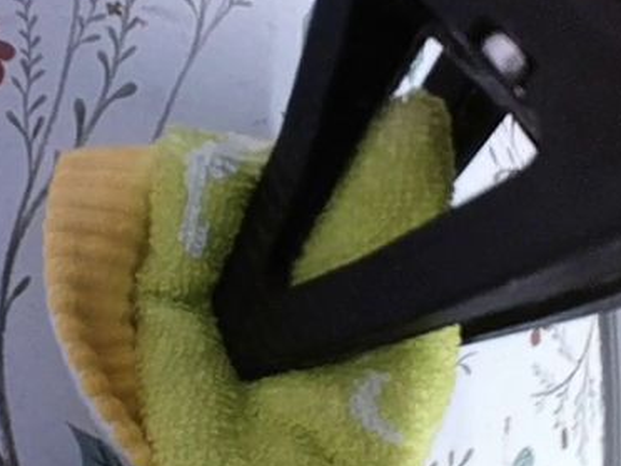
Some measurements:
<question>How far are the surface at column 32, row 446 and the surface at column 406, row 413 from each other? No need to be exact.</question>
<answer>roughly 6 centimetres</answer>
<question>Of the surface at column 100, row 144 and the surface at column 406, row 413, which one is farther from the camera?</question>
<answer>the surface at column 100, row 144</answer>
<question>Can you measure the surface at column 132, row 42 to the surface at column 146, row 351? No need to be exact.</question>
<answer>roughly 7 centimetres</answer>
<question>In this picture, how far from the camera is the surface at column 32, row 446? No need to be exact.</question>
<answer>roughly 8 centimetres</answer>
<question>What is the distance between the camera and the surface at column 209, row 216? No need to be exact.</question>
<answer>roughly 9 centimetres</answer>
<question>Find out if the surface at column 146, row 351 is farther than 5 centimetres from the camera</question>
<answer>yes</answer>
